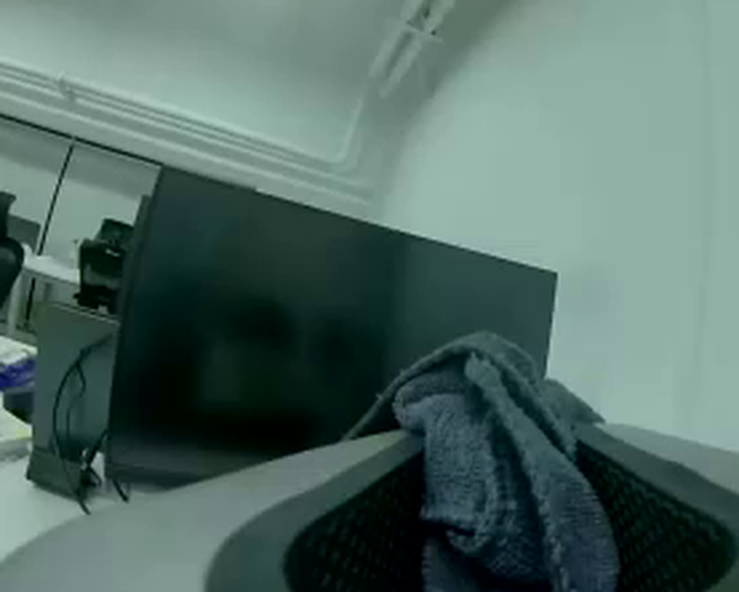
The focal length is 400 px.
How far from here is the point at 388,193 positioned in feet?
10.909

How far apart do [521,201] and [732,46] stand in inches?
32.92

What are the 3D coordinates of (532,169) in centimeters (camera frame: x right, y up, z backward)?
(55.2, 44.1, -126.7)

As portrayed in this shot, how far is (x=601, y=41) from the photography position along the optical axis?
975mm

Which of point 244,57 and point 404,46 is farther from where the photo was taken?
point 244,57

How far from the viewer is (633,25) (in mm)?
834

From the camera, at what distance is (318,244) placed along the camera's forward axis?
52.4 centimetres

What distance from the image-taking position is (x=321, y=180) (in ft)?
11.228

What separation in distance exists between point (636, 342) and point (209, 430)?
78.3 cm

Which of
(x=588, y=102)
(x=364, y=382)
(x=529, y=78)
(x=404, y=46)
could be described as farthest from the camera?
(x=404, y=46)

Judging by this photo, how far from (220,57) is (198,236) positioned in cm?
335.6

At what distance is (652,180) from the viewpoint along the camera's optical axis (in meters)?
0.735

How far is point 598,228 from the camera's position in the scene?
35.46 inches

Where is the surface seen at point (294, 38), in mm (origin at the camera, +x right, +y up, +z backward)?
(-749, 2142, -3123)

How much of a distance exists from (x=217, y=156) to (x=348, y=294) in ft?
10.548

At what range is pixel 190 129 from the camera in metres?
2.988

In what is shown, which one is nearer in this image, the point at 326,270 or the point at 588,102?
the point at 326,270
